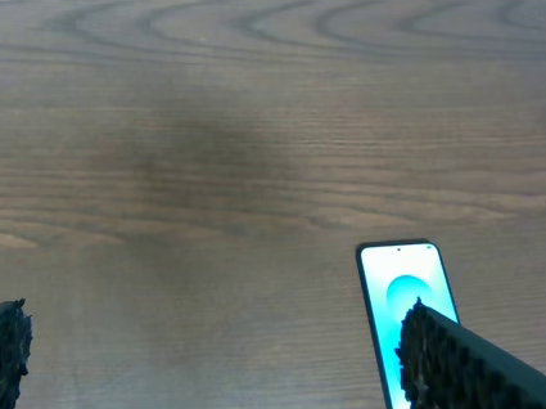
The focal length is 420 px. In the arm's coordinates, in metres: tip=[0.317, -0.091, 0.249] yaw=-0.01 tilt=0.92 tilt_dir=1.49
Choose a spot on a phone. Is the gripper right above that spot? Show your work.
Phone: at (402, 274)
Where the gripper would land: (185, 367)
Error right in the picture ≈ 0.185 m
Error up in the picture ≈ 0.075 m
Picture right, in the arm's axes = (cos(yaw), sin(yaw)) = (cos(-0.01), sin(-0.01)) = (1.000, -0.010)
Picture up, in the arm's axes = (-sin(yaw), cos(yaw)) = (0.010, 1.000)
Move = error right * picture right + error up * picture up = 0.185 * (1.000, -0.010) + 0.075 * (0.010, 1.000) = (0.186, 0.073) m
Goal = tip + move = (0.317, -0.091) + (0.186, 0.073) = (0.503, -0.018) m
Distance to move = sqrt(0.186^2 + 0.073^2) = 0.200 m
Lined up (within 0.02 m)? 0.200 >= 0.02, so no
